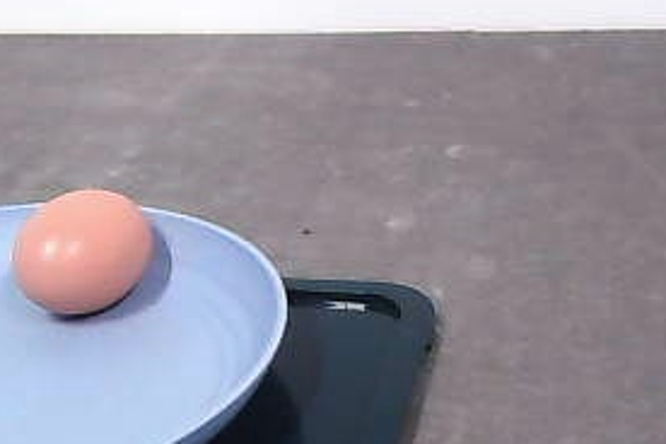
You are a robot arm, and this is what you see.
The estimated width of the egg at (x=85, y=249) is 2.1 inches.
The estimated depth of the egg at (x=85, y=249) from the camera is 15.2 inches.
